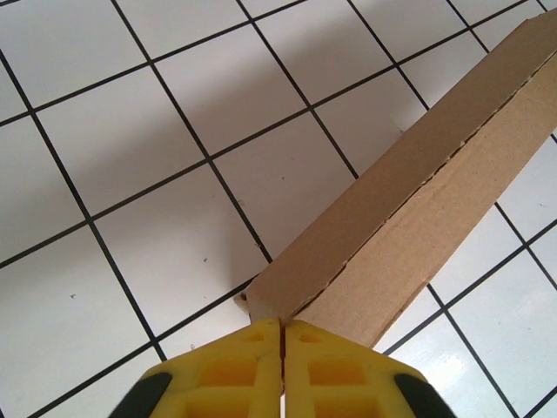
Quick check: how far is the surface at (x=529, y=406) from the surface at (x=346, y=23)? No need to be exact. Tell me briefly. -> approx 14 inches
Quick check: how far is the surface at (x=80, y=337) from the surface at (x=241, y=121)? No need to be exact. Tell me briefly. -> approx 8 inches
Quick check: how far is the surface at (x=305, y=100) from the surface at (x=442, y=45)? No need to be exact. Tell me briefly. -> approx 6 inches
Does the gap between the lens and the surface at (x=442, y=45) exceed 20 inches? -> No.
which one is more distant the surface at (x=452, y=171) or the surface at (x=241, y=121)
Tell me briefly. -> Farther: the surface at (x=241, y=121)
